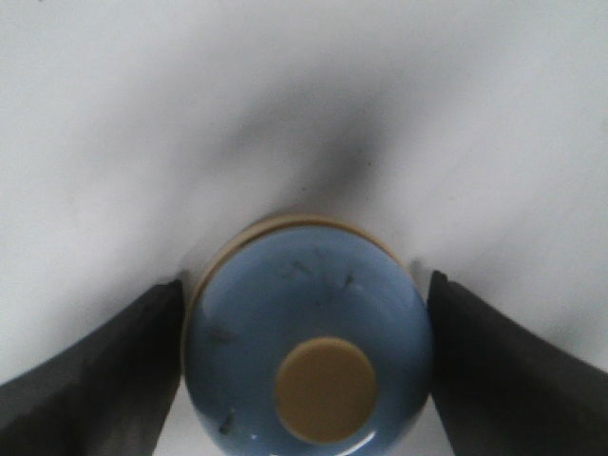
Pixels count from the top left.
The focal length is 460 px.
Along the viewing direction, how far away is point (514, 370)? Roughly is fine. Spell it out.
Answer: eight centimetres
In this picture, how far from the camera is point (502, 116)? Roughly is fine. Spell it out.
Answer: thirteen centimetres
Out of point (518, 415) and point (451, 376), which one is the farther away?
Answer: point (451, 376)
